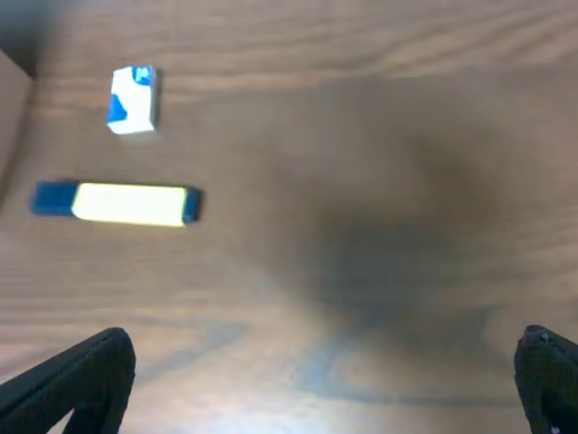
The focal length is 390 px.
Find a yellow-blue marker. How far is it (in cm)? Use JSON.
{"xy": [118, 204], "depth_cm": 27.0}
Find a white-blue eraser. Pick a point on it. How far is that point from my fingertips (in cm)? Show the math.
Where the fingertips would meet: at (320, 358), depth ≈ 9.5 cm
White-blue eraser: at (130, 99), depth ≈ 29.8 cm
Forward = object depth - fingertip depth = 29.8 - 9.5 = 20.3 cm
Right of the fingertips ≈ -14.6 cm
Down from the fingertips ≈ -12.4 cm
Total distance = sqrt(forward^2 + right^2 + down^2) = sqrt(20.3^2 + (-14.6)^2 + (-12.4)^2) = 27.9 cm
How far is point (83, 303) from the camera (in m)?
0.258
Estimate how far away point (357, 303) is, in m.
0.250
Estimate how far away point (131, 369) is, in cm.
9.7
